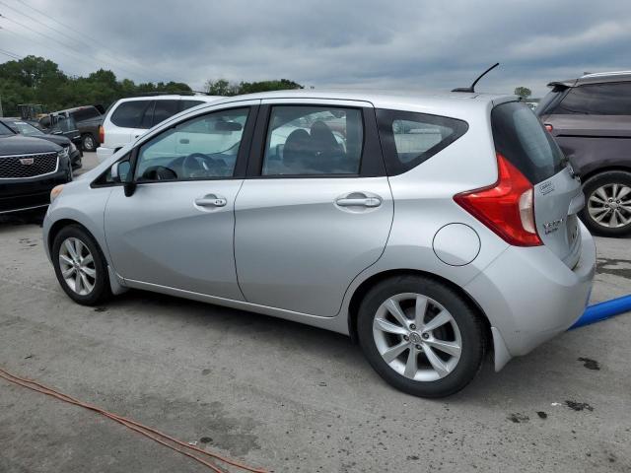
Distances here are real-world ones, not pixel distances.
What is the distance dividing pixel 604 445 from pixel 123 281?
3.28m

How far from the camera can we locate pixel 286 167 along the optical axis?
11.0 ft

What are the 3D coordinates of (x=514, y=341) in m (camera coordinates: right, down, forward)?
(0.98, 0.52, 2.73)

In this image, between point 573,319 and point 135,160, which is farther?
point 135,160

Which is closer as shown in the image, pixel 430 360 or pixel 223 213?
pixel 430 360

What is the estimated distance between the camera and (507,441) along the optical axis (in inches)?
104

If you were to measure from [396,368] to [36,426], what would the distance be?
6.19 feet

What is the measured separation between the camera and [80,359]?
3539 mm

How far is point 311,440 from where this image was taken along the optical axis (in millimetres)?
2660

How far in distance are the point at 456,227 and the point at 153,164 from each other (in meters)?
2.26

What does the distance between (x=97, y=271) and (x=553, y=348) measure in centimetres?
333

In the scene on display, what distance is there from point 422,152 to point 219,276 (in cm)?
154

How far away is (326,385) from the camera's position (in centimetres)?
318

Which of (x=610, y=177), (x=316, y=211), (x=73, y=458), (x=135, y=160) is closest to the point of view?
(x=73, y=458)

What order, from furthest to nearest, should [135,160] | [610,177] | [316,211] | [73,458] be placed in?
[610,177] > [135,160] > [316,211] > [73,458]

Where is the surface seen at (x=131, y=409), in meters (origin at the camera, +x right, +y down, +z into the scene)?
(-0.97, 0.92, 2.94)

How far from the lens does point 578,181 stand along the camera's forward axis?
3.38 meters

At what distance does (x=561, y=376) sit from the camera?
3248mm

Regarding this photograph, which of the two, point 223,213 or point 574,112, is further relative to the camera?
point 574,112

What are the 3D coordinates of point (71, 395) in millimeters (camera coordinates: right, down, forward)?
(-1360, 887, 3092)

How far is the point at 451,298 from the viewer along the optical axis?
109 inches

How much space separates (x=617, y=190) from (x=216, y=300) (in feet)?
16.2

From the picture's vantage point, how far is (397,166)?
2.94 meters
